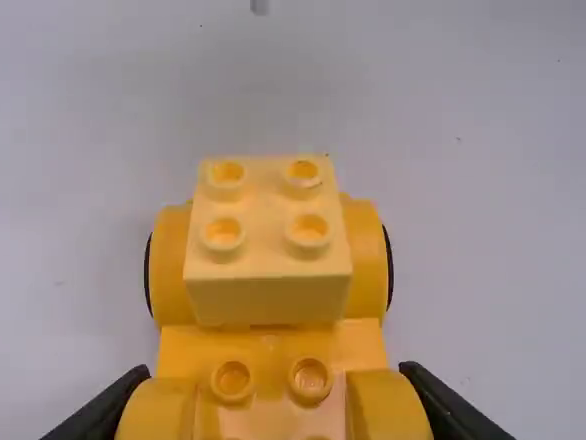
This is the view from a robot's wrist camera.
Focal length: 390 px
Could you estimate how far the paler yellow four-stud brick is from the fingertips of the gripper? A rough figure will do. about 0.04 meters
